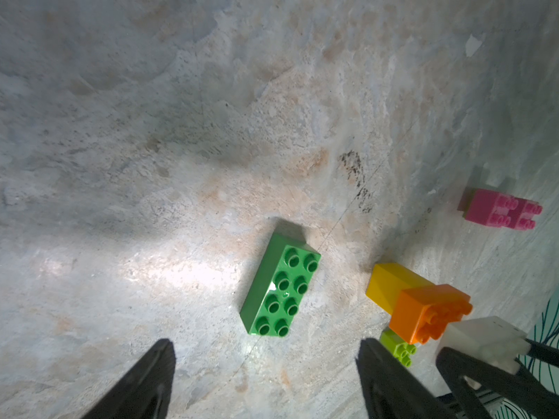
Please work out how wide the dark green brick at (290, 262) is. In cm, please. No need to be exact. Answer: 4 cm.
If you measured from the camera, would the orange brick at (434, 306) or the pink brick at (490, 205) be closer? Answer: The orange brick.
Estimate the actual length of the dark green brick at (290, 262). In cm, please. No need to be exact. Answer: 6 cm.
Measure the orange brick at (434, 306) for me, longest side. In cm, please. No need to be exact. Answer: 7 cm.
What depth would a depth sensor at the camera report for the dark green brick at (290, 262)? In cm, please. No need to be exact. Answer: 15 cm.
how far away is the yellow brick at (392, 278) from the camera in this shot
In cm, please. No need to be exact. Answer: 20 cm.
